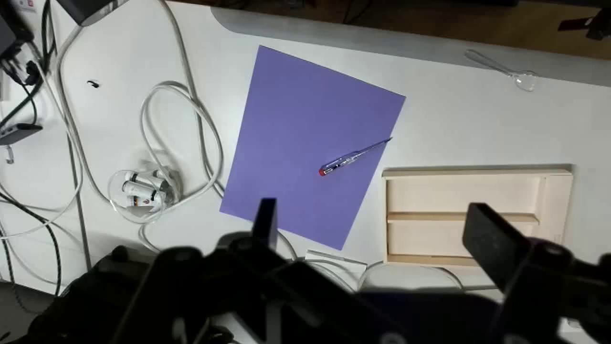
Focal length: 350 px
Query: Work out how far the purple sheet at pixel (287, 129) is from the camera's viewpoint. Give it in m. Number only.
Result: 0.633
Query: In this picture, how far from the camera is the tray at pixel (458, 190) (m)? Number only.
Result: 0.606
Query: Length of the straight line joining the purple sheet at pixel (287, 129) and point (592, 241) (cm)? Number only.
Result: 55.7
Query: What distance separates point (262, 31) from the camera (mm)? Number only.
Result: 581
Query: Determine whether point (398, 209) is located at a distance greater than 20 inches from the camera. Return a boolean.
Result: True
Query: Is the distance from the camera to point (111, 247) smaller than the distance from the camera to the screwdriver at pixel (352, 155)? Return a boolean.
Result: False
